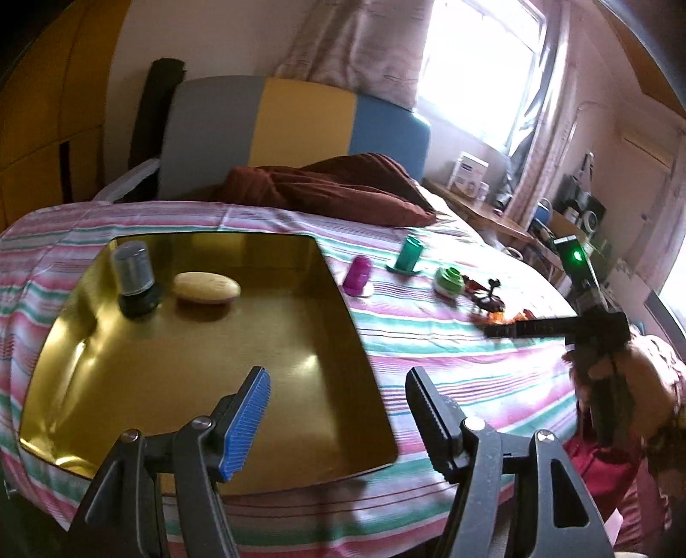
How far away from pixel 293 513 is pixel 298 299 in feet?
0.737

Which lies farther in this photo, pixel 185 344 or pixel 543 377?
pixel 543 377

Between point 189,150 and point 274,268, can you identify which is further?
point 189,150

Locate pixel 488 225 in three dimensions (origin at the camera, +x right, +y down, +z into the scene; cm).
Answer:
(68.1, -32.9, 101.4)

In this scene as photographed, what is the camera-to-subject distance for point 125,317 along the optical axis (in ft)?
0.706

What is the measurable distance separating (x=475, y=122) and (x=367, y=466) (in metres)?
1.828

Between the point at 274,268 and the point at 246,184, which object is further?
the point at 246,184

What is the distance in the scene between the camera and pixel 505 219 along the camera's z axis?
4.010 feet

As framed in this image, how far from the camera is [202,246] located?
0.286 meters

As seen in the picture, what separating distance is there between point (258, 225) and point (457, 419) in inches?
16.62

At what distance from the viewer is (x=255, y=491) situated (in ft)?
0.464

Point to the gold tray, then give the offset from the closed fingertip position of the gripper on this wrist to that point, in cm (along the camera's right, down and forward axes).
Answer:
(193, 361), offset (-12.9, 2.1, 7.8)

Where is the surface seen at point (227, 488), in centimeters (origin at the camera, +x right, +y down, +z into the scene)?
(-7.6, 13.1, 13.7)

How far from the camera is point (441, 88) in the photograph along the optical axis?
1.070 meters

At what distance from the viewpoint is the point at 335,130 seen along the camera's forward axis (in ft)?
2.856

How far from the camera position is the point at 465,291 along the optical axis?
44.9 centimetres

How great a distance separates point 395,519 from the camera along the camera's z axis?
0.142 m

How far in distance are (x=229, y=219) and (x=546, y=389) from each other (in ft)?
1.928
